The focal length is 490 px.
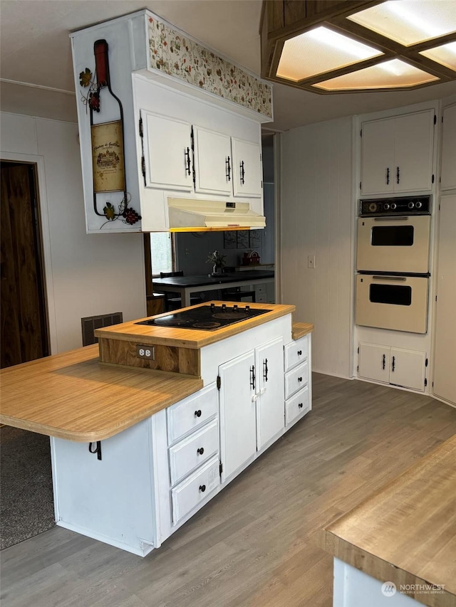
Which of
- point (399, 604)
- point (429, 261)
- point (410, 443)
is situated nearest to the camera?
point (399, 604)

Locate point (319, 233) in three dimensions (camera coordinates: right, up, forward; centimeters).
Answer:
(90, 69, 478)

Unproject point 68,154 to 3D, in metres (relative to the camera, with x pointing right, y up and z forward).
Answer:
(-1.40, 1.32, 4.27)

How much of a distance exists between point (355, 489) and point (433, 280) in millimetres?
2096

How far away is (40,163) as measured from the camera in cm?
409

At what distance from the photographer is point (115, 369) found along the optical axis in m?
2.63

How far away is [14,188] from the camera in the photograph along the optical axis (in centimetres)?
429

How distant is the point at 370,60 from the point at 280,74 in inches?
15.0

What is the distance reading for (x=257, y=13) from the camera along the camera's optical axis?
7.29 feet

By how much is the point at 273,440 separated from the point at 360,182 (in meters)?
2.51

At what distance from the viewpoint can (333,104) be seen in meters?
3.93

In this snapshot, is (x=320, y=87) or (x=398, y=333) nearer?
(x=320, y=87)

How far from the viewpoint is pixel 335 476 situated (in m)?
2.89

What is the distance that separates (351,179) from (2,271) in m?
3.35

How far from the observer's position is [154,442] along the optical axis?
84.0 inches

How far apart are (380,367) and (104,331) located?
2846 millimetres

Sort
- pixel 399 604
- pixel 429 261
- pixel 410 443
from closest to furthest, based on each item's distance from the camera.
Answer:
1. pixel 399 604
2. pixel 410 443
3. pixel 429 261

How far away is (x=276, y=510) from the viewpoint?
2.55 m

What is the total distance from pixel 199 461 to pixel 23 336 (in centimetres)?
277

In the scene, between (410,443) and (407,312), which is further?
(407,312)

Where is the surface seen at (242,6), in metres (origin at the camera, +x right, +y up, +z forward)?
(0.06, 1.32, 2.16)

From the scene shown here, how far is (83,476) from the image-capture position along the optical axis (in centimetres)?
237

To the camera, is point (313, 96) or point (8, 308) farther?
point (8, 308)
